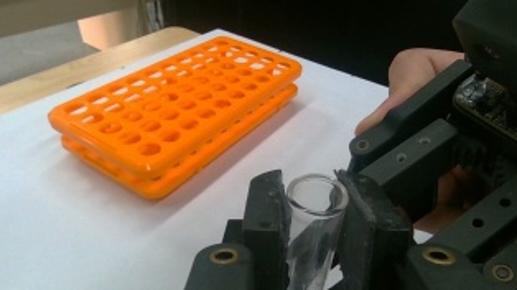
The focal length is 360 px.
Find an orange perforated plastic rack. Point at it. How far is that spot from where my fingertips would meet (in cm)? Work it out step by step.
Where the fingertips would meet: pixel (304, 202), depth ≈ 11.2 cm
Orange perforated plastic rack: pixel (149, 127), depth ≈ 30.6 cm
Ahead = object depth - fingertip depth = 30.6 - 11.2 = 19.4 cm
Right of the fingertips ≈ -11.6 cm
Down from the fingertips ≈ -6.1 cm
Distance = √(ahead² + right² + down²) = √(19.4² + (-11.6)² + (-6.1)²) = 23.4 cm
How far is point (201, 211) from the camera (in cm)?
30.0
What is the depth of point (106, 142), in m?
0.280
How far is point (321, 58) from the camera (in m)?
1.163
